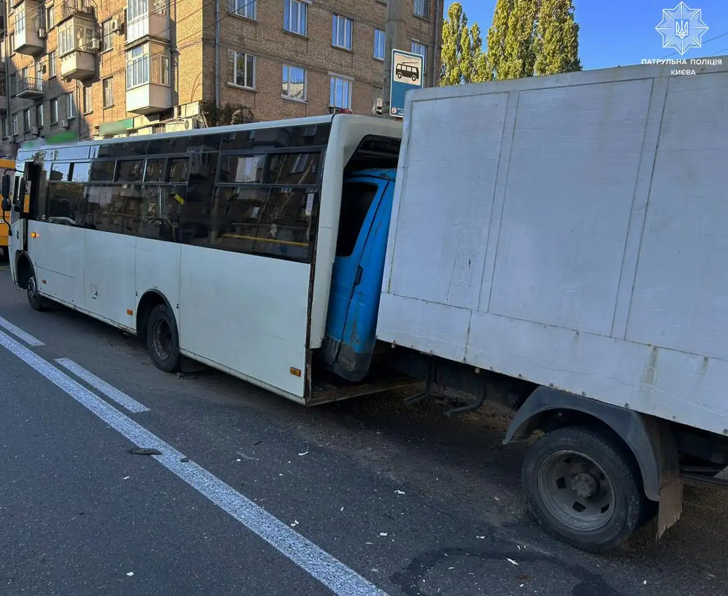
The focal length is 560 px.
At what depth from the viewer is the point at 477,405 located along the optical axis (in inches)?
161

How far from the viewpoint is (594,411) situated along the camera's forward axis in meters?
3.16

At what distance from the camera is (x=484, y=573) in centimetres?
312

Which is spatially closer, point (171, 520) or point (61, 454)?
point (171, 520)

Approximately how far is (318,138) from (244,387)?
10.0 ft

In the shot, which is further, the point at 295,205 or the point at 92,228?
the point at 92,228

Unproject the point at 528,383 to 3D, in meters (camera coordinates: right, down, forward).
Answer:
(1.11, 0.58, 3.82)

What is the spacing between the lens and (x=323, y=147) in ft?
15.0

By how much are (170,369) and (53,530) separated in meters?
3.37

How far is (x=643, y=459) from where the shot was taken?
2986 millimetres

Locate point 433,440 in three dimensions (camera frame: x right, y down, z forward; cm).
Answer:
(63, 130, 513)

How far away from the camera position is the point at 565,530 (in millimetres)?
3439

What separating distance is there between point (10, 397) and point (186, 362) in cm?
177

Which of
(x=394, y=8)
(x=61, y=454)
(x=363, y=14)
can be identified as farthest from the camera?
(x=363, y=14)

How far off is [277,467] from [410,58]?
17.2 ft

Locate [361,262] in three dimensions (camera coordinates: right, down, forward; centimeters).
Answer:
(-2, -29, 455)

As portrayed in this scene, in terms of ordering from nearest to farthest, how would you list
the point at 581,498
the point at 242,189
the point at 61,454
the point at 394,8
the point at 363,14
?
the point at 581,498 → the point at 61,454 → the point at 242,189 → the point at 394,8 → the point at 363,14

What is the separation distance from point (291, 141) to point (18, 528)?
3.40m

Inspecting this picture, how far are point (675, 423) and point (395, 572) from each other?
1782 millimetres

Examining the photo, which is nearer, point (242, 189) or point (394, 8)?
point (242, 189)

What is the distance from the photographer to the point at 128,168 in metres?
7.10

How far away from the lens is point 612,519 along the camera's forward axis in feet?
10.6

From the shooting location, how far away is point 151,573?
298cm
